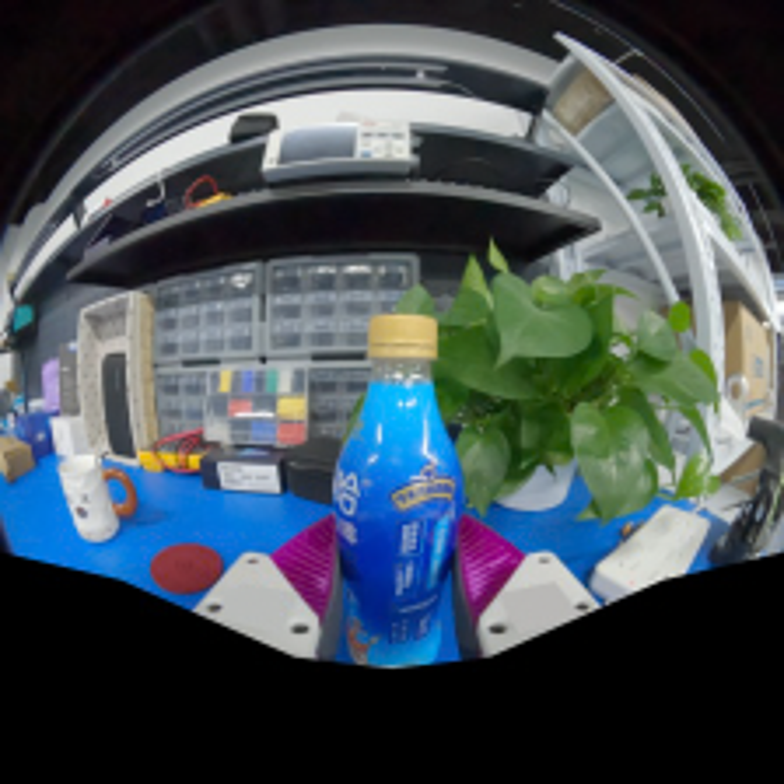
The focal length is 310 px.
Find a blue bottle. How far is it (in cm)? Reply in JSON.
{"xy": [397, 477], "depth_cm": 9.5}
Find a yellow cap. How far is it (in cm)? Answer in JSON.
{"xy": [393, 337], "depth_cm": 10.3}
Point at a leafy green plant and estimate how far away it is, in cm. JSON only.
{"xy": [544, 372], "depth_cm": 22.5}
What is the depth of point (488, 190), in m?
0.370
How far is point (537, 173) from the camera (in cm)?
52.4
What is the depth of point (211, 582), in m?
0.204
